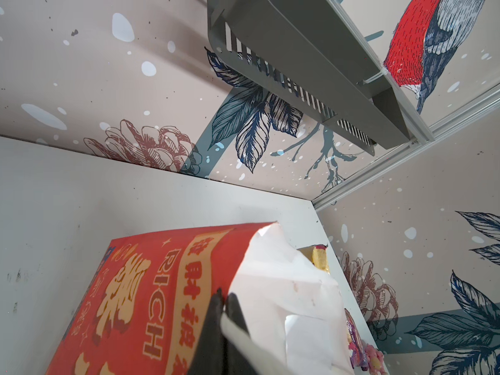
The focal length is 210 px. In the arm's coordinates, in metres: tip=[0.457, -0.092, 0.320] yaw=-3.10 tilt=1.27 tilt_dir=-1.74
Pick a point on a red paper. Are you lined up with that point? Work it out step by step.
Red paper: pixel (150, 292)
Where the gripper would land, going straight down: (90, 364)
Gap right in the picture ≈ -0.015 m (measured parallel to the ground, though from here the point appears right of the landing spot)
Gap up in the picture ≈ 0.017 m
Picture right, in the arm's axes = (cos(yaw), sin(yaw)) = (cos(-3.10), sin(-3.10)) = (-0.999, -0.042)
Picture up, in the arm's axes = (-sin(yaw), cos(yaw)) = (0.042, -0.999)
Move = gap right × picture right + gap up × picture up = -0.015 × (-0.999, -0.042) + 0.017 × (0.042, -0.999) = (0.016, -0.016) m
New position = tip + move = (0.457, -0.092) + (0.016, -0.016) = (0.473, -0.108) m
Length of the move = √(0.016² + (-0.016)²) = 0.023 m
Lined up (within 0.02 m)? 0.023 ≥ 0.02, so no
